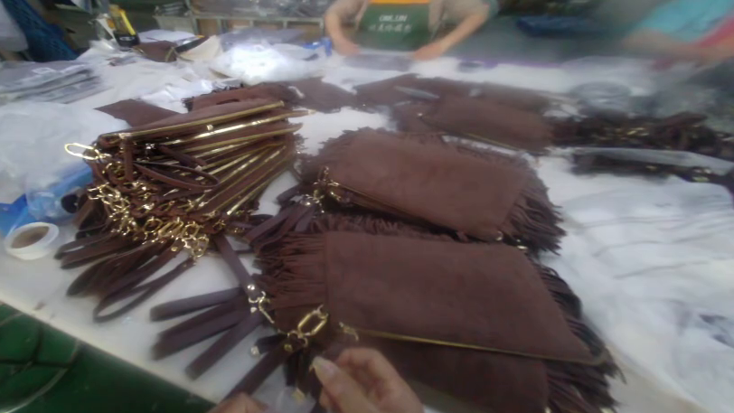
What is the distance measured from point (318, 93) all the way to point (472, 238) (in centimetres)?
78.9

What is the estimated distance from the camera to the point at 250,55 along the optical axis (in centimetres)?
85.3

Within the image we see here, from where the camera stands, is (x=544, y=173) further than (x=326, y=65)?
No

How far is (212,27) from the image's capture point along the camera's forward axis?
1.634 meters

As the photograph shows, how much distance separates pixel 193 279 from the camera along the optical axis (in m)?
0.422

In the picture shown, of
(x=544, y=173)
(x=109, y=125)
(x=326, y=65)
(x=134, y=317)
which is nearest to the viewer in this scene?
(x=134, y=317)

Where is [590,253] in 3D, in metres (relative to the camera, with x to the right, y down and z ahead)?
(0.312, 0.082, 0.560)

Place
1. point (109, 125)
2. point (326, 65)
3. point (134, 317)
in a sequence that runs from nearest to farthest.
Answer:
point (134, 317) → point (109, 125) → point (326, 65)

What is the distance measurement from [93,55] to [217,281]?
1712 mm

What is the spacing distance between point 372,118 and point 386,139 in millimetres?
335

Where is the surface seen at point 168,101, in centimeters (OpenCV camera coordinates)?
(-67.0, -47.2, 77.5)

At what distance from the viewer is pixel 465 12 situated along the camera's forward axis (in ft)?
4.236

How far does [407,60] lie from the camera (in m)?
1.265

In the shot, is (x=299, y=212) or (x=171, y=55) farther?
(x=171, y=55)

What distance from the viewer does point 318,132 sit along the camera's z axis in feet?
2.566

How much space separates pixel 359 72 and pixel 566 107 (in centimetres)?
68.1

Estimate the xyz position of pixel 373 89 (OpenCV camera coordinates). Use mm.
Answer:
(30, -551, 991)

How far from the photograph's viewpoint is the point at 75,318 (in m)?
0.344

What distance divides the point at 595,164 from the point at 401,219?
57.1 cm

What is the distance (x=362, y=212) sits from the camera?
547 mm

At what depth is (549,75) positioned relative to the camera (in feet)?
4.257

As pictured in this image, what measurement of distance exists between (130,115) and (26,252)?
56.5 cm

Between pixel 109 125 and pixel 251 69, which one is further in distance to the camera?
pixel 251 69
